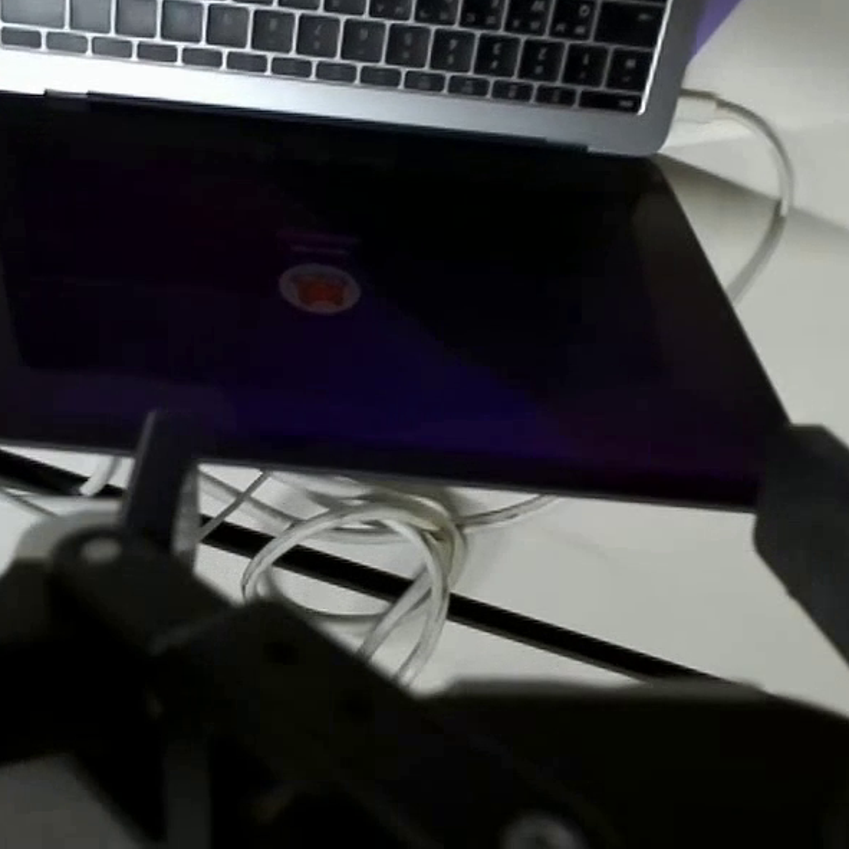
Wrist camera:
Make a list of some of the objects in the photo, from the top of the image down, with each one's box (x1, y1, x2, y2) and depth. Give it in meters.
- white cable: [675, 91, 797, 303], 0.455 m
- white cable: [201, 473, 556, 682], 0.523 m

